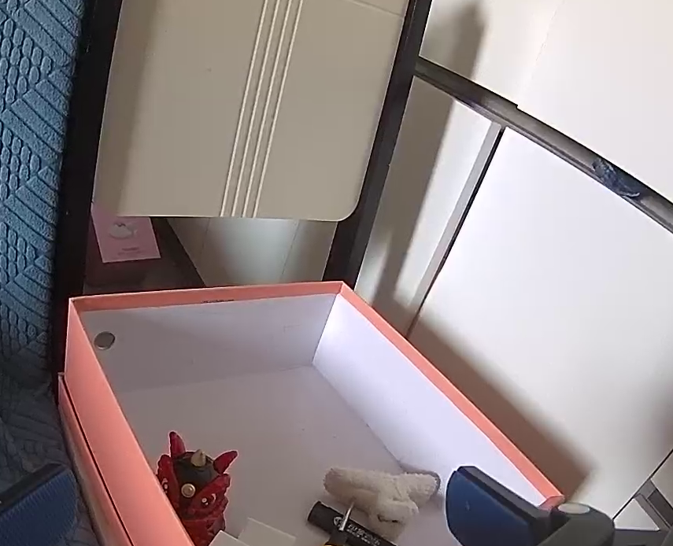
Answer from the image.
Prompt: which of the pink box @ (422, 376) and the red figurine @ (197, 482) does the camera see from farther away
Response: Farther: the pink box

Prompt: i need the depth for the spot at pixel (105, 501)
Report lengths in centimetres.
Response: 40.3 centimetres, roughly.

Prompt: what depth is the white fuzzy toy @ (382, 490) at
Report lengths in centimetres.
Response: The camera is 49.8 centimetres from the white fuzzy toy @ (382, 490).

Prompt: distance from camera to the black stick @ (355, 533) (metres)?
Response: Estimated at 0.477 metres.

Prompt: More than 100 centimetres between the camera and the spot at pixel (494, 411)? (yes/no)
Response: no

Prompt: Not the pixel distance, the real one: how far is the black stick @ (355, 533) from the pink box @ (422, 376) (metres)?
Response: Somewhere around 0.165 metres.

